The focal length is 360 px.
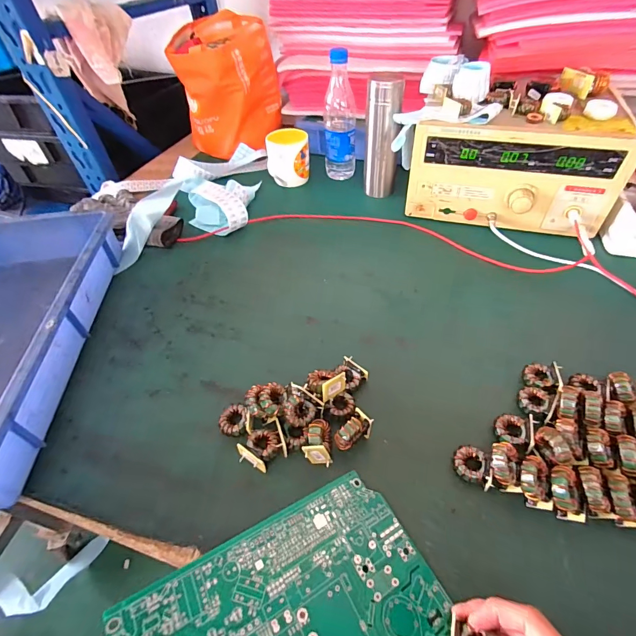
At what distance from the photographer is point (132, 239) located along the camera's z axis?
60.7cm

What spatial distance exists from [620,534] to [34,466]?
559 millimetres

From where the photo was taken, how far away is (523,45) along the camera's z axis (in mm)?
610

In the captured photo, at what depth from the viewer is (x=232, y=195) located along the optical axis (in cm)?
63.4

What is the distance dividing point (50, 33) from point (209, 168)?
32.4cm

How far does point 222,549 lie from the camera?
299 millimetres

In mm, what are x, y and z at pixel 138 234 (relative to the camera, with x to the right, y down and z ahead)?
(-298, -141, 607)

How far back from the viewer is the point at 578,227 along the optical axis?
1.770 feet

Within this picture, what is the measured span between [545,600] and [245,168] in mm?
842

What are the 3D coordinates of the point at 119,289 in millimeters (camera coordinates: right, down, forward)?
(-303, -45, 561)

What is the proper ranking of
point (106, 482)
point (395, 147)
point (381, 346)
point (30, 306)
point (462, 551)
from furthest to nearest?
point (395, 147)
point (30, 306)
point (381, 346)
point (106, 482)
point (462, 551)

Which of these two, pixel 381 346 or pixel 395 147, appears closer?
pixel 381 346

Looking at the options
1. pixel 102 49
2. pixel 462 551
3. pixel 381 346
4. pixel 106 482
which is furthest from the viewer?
pixel 102 49

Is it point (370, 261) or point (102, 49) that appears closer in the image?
point (370, 261)

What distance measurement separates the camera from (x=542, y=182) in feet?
1.741

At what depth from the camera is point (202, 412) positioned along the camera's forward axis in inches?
16.53

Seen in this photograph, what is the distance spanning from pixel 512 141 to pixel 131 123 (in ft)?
2.888

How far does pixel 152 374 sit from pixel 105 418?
6.7cm

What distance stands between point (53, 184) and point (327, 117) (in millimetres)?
781

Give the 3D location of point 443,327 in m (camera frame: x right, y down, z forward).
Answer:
(0.172, 0.012, 0.480)

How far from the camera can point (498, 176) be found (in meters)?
0.542

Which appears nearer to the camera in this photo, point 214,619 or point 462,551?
point 214,619

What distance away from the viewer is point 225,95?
712 millimetres
